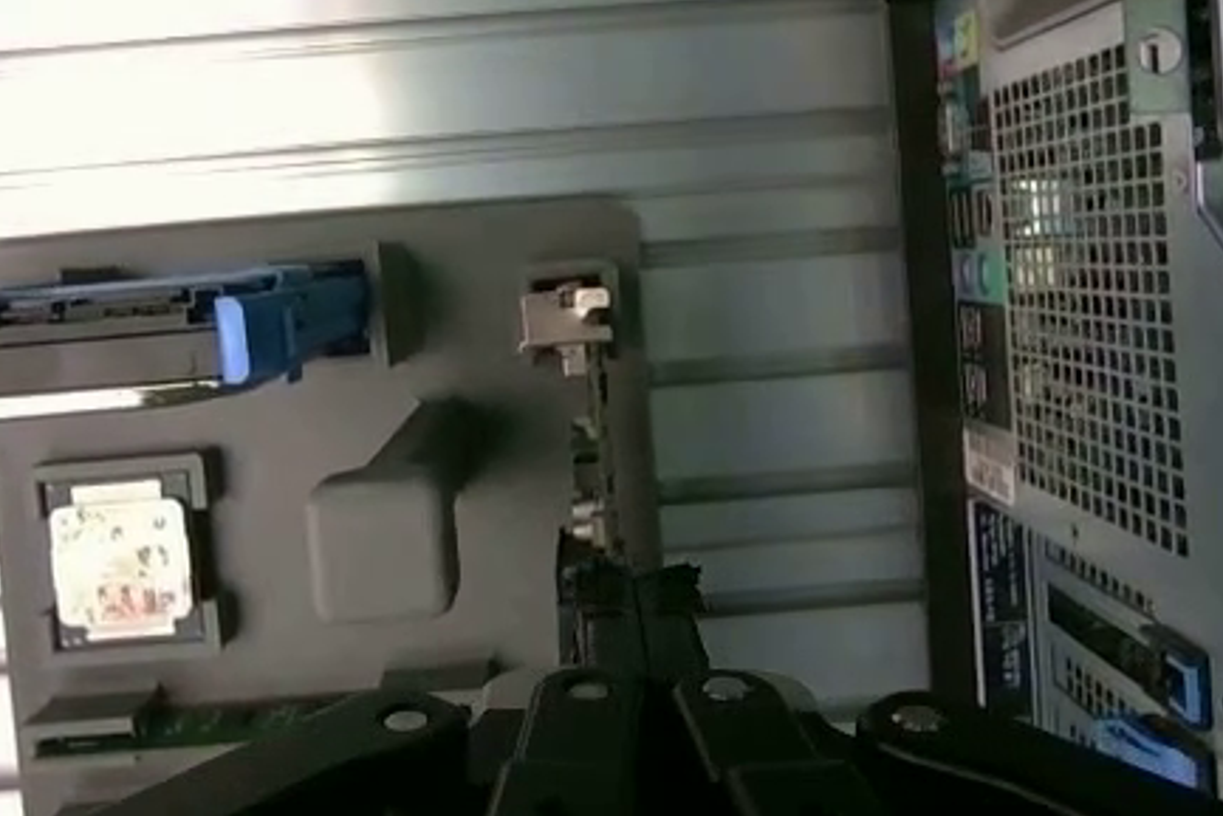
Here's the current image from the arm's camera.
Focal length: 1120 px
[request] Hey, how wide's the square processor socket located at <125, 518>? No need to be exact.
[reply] About 2 inches.
